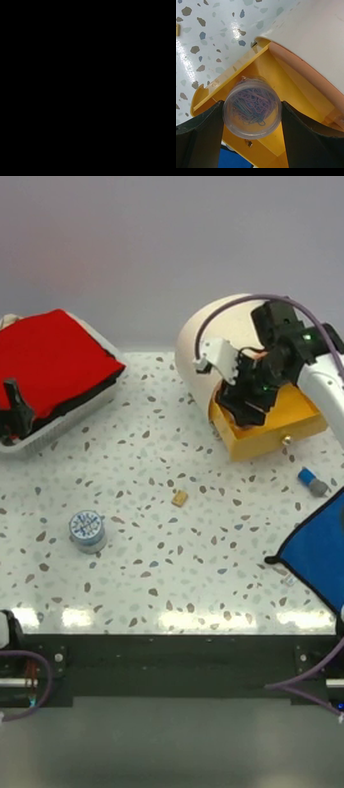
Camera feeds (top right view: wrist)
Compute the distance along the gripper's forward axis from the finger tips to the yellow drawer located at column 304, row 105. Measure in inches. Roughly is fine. 2
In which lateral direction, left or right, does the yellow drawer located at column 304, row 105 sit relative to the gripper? right
